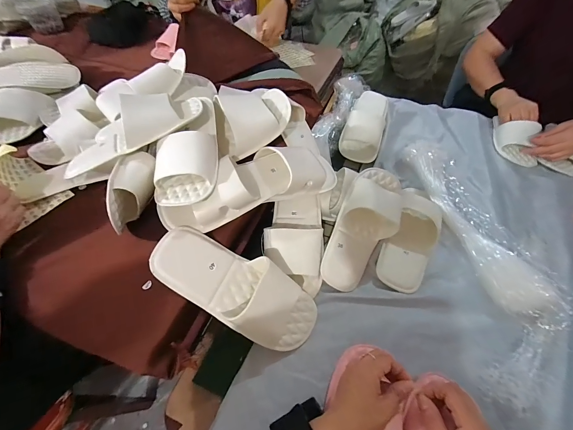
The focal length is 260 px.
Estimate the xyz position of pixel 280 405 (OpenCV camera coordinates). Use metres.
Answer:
(-0.009, 0.282, 0.390)

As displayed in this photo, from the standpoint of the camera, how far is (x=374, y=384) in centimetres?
32.0

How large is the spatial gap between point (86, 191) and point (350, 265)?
1.681ft

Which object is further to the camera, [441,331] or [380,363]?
[441,331]

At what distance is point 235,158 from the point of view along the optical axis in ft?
1.573

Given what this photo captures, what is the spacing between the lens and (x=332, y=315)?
17.98 inches

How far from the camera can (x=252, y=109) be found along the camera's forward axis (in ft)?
1.568

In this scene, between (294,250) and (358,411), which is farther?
(294,250)

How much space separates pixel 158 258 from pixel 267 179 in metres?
0.215

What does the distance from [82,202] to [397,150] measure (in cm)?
72.5

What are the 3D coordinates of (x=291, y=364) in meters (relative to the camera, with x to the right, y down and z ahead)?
(0.007, 0.234, 0.412)

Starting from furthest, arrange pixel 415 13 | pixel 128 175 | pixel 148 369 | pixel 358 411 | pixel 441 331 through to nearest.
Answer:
pixel 415 13
pixel 441 331
pixel 128 175
pixel 148 369
pixel 358 411

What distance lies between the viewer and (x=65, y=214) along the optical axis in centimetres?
46.9

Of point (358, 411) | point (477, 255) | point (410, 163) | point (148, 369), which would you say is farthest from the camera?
point (410, 163)

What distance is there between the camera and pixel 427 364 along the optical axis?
421 mm

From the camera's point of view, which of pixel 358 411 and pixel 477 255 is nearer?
pixel 358 411

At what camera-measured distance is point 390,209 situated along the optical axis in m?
0.491

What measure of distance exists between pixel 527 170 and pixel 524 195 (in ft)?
0.311

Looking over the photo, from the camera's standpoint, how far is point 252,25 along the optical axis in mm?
879

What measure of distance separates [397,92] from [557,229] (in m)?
1.560

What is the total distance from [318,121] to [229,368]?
58.3cm

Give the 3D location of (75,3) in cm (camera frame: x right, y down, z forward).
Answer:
(-80.3, -80.6, 100.1)

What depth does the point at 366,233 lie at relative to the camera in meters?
0.500
